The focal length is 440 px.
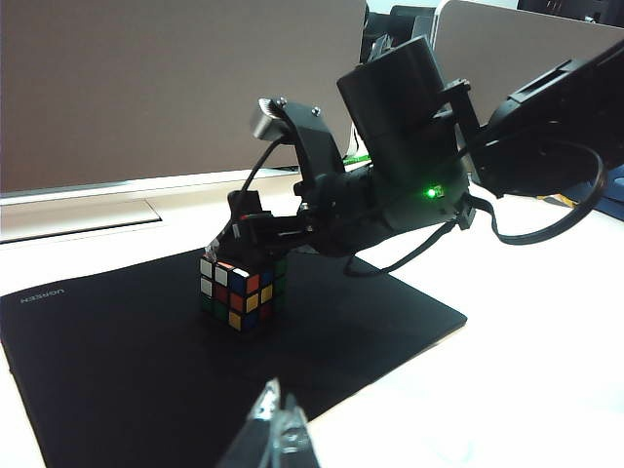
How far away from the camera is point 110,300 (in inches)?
16.73

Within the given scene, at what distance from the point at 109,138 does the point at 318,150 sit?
437mm

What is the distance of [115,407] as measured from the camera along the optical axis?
0.309 meters

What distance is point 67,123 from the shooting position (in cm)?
61.5

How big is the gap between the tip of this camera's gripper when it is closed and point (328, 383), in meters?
0.265

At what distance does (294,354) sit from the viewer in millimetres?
376

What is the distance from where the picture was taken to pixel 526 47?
3.298 feet

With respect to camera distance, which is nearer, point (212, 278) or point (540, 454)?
point (540, 454)

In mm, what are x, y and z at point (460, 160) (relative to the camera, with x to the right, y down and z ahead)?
(86, -46, 272)

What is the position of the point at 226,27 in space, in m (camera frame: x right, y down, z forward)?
(-0.143, -0.316, 0.678)

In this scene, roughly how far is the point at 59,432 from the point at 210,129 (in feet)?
1.765

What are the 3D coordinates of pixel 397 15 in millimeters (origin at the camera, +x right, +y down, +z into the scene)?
(345, -987, 1996)

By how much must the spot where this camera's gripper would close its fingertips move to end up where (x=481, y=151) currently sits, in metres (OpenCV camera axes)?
(0.102, -0.086, 0.160)

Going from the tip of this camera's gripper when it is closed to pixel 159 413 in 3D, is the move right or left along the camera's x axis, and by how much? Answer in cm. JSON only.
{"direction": "left", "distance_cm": 10.2}

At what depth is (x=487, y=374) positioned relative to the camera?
37.7 centimetres

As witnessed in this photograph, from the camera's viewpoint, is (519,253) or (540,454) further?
(519,253)

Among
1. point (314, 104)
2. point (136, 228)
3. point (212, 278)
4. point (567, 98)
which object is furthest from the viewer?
point (314, 104)

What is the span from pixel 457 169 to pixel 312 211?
0.107 m

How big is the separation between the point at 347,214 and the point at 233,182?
20.32 inches

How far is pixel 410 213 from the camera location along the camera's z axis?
0.286 m

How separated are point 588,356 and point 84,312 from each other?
18.29 inches

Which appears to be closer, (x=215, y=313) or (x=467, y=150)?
(x=467, y=150)

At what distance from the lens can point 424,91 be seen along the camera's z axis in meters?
0.254

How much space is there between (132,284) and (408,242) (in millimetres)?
355

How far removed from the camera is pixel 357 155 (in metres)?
1.014

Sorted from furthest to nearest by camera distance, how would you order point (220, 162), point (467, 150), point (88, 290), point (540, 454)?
point (220, 162) → point (88, 290) → point (540, 454) → point (467, 150)

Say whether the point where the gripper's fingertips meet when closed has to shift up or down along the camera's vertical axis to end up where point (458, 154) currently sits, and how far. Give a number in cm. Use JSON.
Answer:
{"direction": "up", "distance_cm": 8.5}
